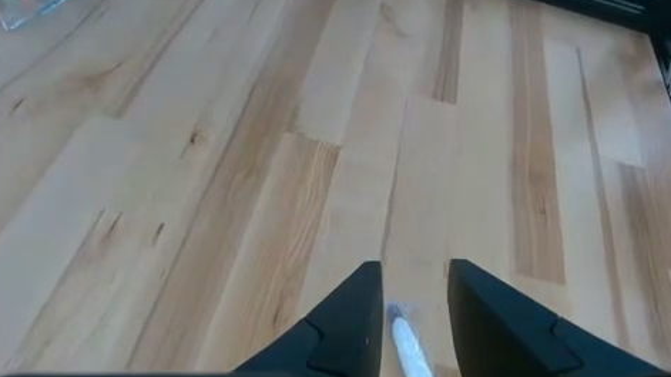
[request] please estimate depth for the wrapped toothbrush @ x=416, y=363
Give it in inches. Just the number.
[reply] 10.2
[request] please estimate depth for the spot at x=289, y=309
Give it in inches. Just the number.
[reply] 10.8
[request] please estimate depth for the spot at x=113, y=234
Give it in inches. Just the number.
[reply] 11.4
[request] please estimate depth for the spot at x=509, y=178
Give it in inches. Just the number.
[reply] 14.1
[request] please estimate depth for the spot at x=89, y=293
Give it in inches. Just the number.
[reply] 10.5
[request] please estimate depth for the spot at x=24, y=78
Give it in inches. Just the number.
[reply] 13.8
